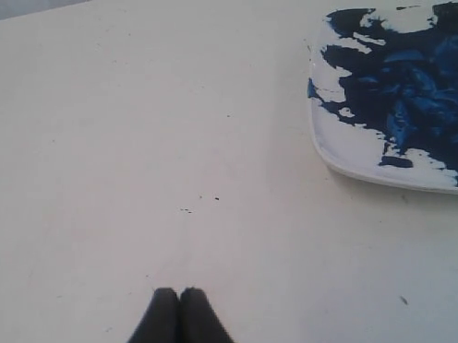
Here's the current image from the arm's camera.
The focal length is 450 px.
Is 20 cm more than the distance from the fingertips to the plate at column 389, row 87? Answer yes or no. No
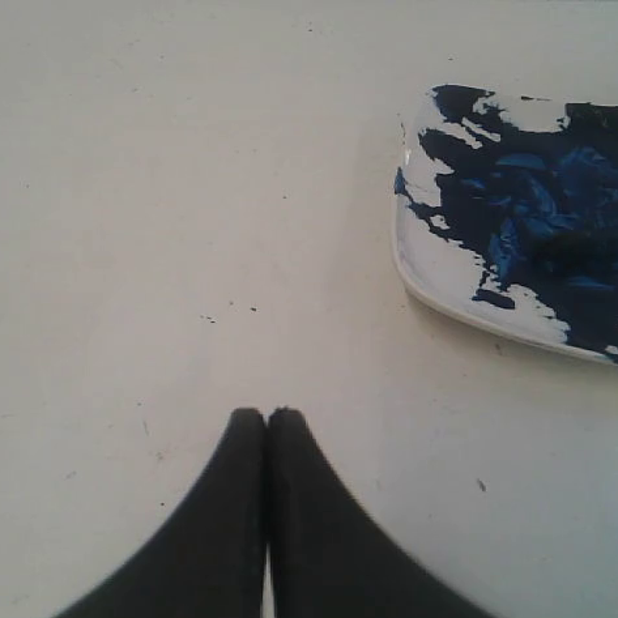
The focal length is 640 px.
Is 20 cm more than the distance from the fingertips to the plate at column 502, row 173? Answer yes or no. No
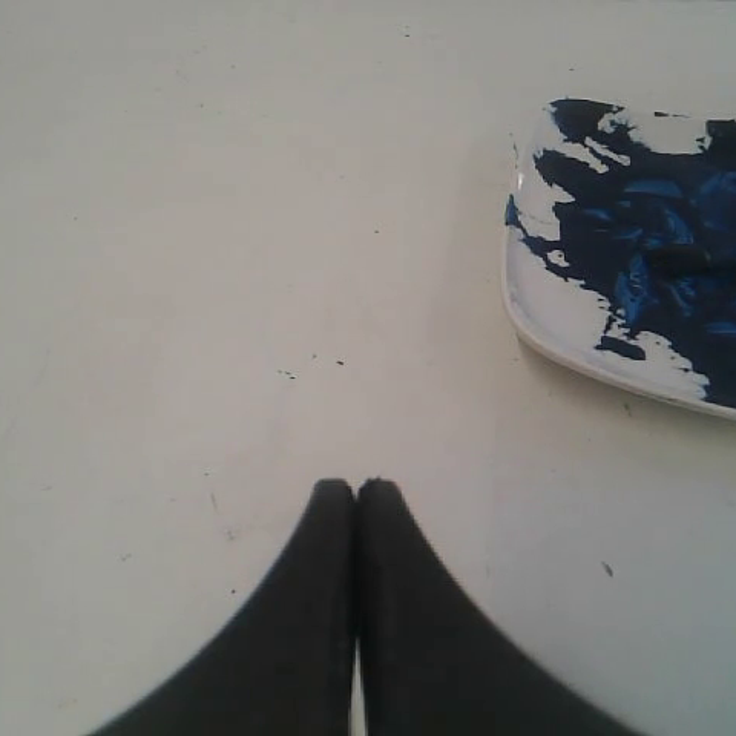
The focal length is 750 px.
Is 45 cm more than the distance from the fingertips to the plate at column 618, row 183? Answer yes or no. Yes
